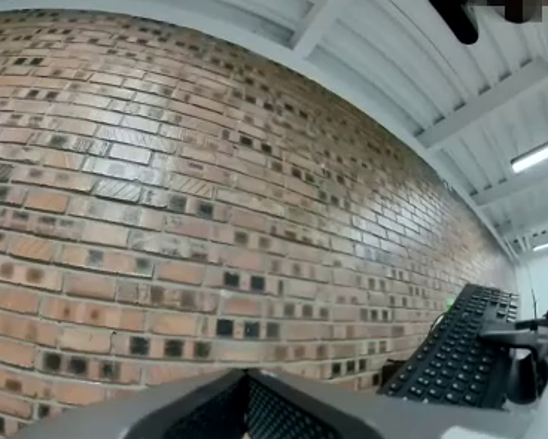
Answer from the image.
By what amount is the spot at 355,240 deeper than the spot at 67,220 (cm)? A rough figure will do. Format: JSON
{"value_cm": 48}
Is the spot at 186,109 less than 100 centimetres from the camera? Format: JSON
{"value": true}
For the spot at 134,137 and the spot at 97,237, how much farther from the camera is the first (cm)? A rough figure will do. Format: JSON
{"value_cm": 15}
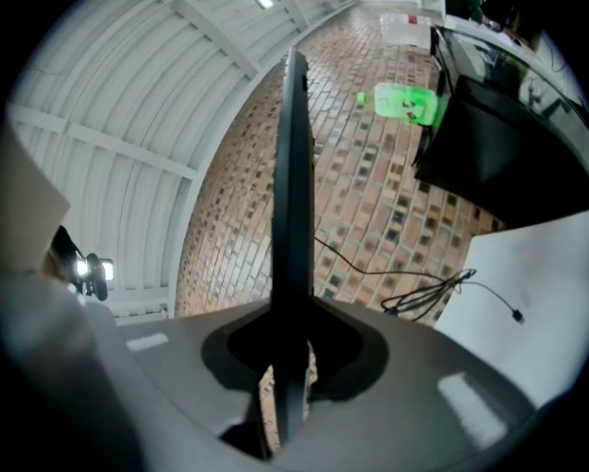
By what amount is the spot at 192,210 deeper than the spot at 274,122 (cm)? A rough figure will do. Format: JSON
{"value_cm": 35}
Is the spot at 380,302 less than 30 centimetres from the camera? Format: JSON
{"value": false}
For the spot at 195,240 and the spot at 320,269, how much farther from the camera is the first (cm)? A rough figure will do. Format: JSON
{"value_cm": 48}
